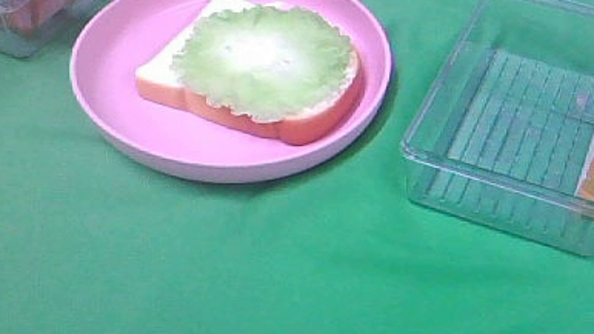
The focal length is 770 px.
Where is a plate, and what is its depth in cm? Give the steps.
Location: (168, 139)
Edges: (71, 73), (390, 73)
Span in the image = 390 - 71 = 319 px
Real span ≈ 20.2 cm
Distance = focal length * real span / span in the image = 770 * 20.2 / 319 = 48.8 cm
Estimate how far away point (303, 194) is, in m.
0.469
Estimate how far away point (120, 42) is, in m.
0.534
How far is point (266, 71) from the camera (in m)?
0.496
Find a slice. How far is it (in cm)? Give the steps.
Location: (266, 76)
Edges: (168, 44), (360, 92)
Span in the image = sqrt((360 - 168)^2 + (92 - 44)^2) = 198 px
Real span ≈ 13.5 cm
Distance = focal length * real span / span in the image = 770 * 13.5 / 198 = 52.5 cm
